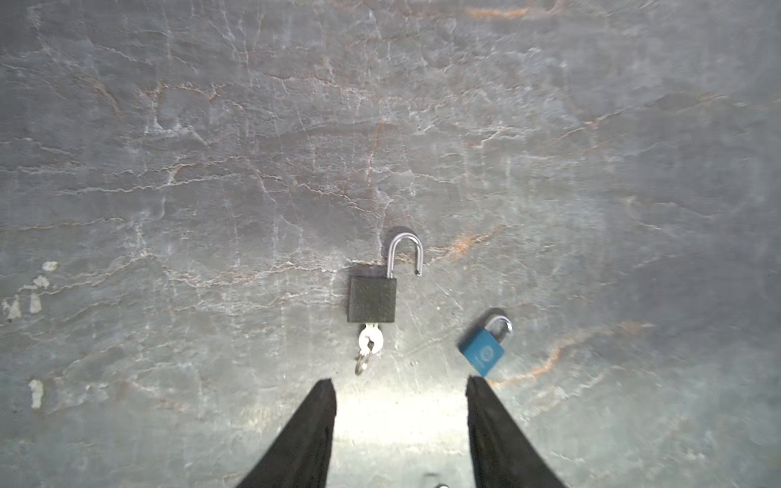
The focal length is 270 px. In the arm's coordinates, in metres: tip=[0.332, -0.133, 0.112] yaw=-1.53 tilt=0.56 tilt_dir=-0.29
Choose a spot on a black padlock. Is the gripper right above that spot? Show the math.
Black padlock: pixel (372, 292)
Going straight down, the gripper lands at: (364, 329)
Gap right in the picture ≈ 0.005 m
Gap up in the picture ≈ 0.024 m
Picture right, in the arm's axes = (cos(yaw), sin(yaw)) = (cos(-1.53), sin(-1.53)) = (0.041, -0.999)
Picture up, in the arm's axes = (-sin(yaw), cos(yaw)) = (0.999, 0.041)
Move = gap right · picture right + gap up · picture up = 0.005 · (0.041, -0.999) + 0.024 · (0.999, 0.041) = (0.024, -0.004) m
New position = tip + move = (0.332, -0.133) + (0.024, -0.004) = (0.356, -0.137) m
Length of the move = √(0.024² + (-0.004)²) = 0.024 m
Lined up (within 0.02 m)? 0.024 ≥ 0.02, so no
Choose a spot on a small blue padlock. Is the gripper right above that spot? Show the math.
Small blue padlock: pixel (484, 351)
Going straight down, the gripper lands at: (364, 329)
Gap right in the picture ≈ 0.085 m
Gap up in the picture ≈ -0.017 m
Picture right, in the arm's axes = (cos(yaw), sin(yaw)) = (cos(-1.53), sin(-1.53)) = (0.041, -0.999)
Picture up, in the arm's axes = (-sin(yaw), cos(yaw)) = (0.999, 0.041)
Move = gap right · picture right + gap up · picture up = 0.085 · (0.041, -0.999) + (-0.017) · (0.999, 0.041) = (-0.013, -0.086) m
New position = tip + move = (0.332, -0.133) + (-0.013, -0.086) = (0.319, -0.219) m
Length of the move = √((-0.013)² + (-0.086)²) = 0.087 m
Lined up (within 0.02 m)? 0.087 ≥ 0.02, so no
